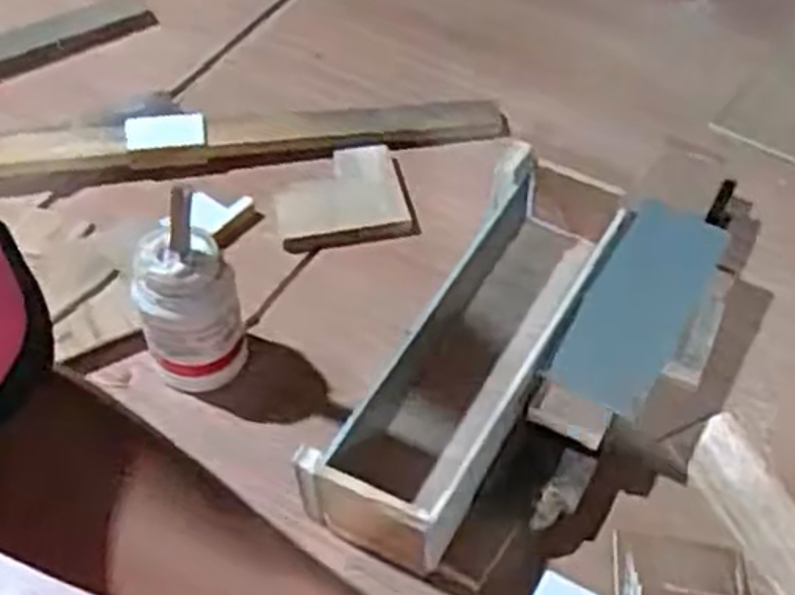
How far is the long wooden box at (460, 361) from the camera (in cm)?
83.7
